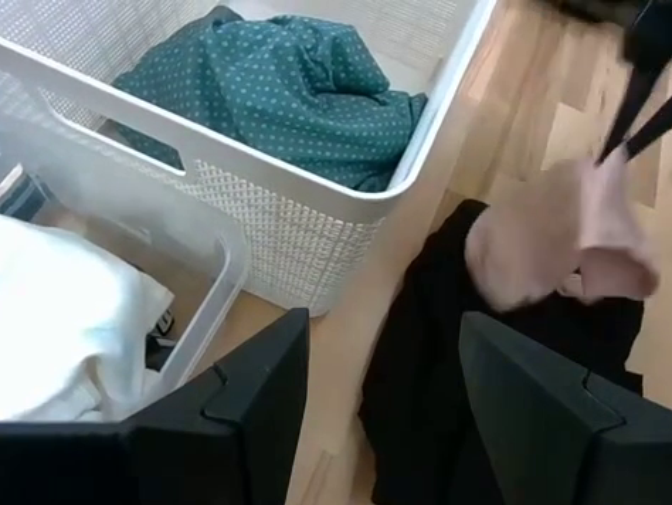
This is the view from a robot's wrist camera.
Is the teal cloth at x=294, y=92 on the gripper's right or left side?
The teal cloth at x=294, y=92? left.
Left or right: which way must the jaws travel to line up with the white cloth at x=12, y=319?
The white cloth at x=12, y=319? left.
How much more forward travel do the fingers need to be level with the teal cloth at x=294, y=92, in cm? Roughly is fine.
Roughly 27cm.
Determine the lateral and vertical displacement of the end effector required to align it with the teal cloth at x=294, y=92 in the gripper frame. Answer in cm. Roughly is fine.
The gripper should go 5cm to the left and 6cm up.
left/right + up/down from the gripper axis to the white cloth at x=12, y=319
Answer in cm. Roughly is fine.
It's 17cm to the left and 4cm down.
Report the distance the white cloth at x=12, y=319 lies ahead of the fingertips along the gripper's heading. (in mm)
The white cloth at x=12, y=319: 94mm.
